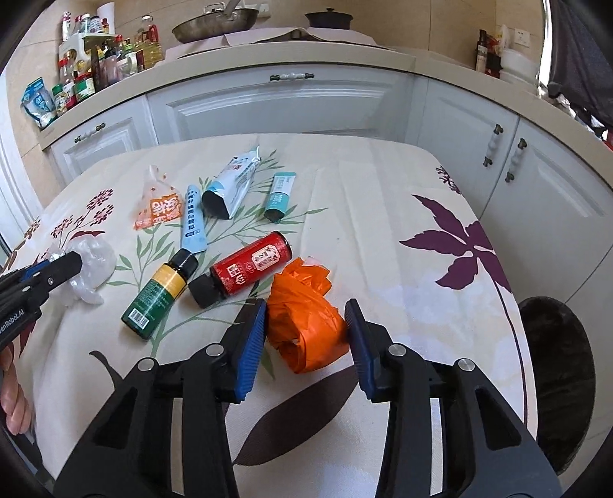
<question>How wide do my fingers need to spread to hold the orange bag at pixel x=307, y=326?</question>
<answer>3.1 centimeters wide.</answer>
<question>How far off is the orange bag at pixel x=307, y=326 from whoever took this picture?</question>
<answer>I'd say 9.2 centimeters.</answer>
